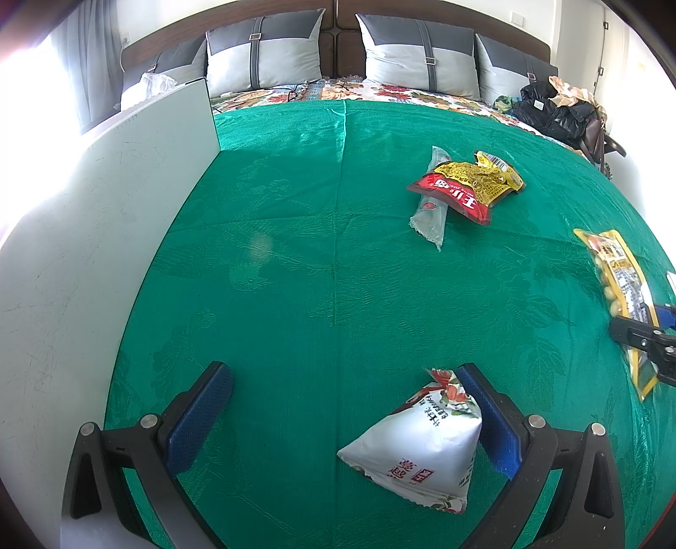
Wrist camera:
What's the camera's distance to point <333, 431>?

Approximately 10 cm.

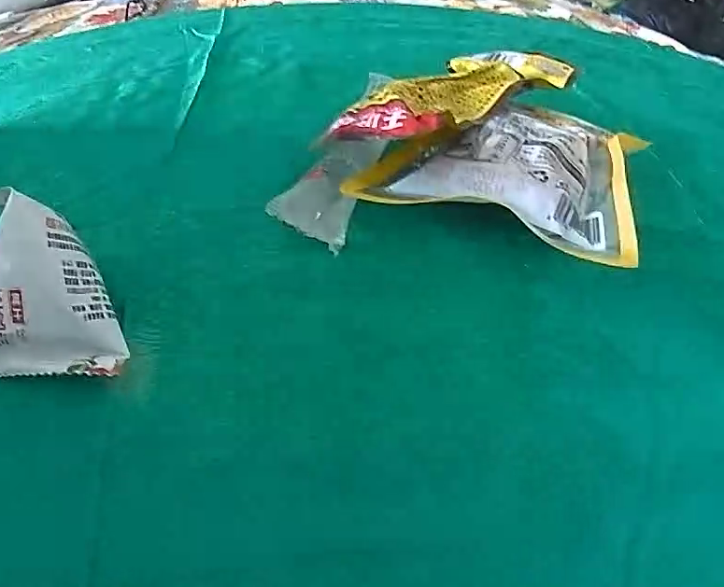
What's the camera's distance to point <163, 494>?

Approximately 12 cm.

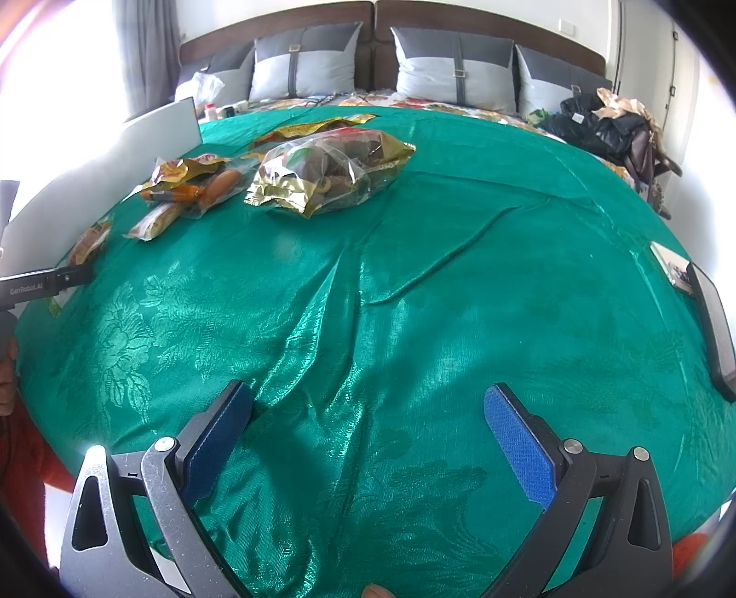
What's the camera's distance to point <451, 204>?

Approximately 21 cm.

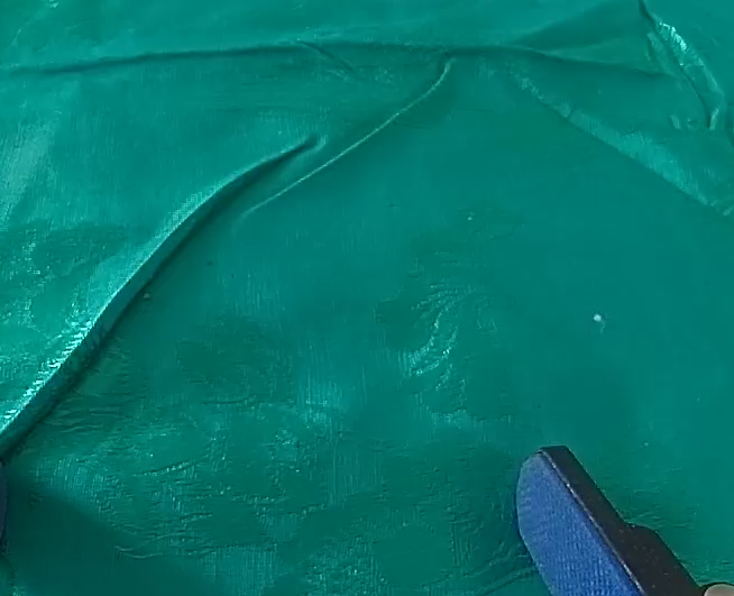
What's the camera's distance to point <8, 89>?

Approximately 17 cm.

